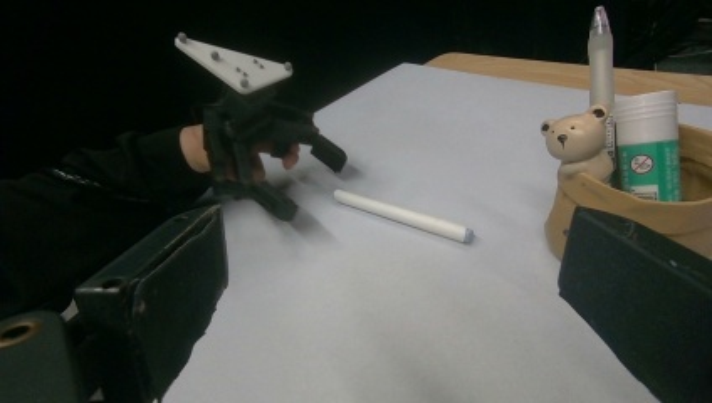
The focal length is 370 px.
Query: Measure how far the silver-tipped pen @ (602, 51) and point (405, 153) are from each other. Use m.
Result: 0.221 m
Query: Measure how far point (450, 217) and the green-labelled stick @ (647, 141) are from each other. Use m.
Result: 0.145 m
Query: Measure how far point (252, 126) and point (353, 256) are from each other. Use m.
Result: 0.151 m
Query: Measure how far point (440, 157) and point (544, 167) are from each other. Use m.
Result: 0.099 m
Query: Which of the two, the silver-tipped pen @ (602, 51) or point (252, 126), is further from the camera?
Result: Point (252, 126)
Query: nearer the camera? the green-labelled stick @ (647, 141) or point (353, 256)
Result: The green-labelled stick @ (647, 141)
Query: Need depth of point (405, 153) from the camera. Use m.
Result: 0.403 m
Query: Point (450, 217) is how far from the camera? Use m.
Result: 0.305 m
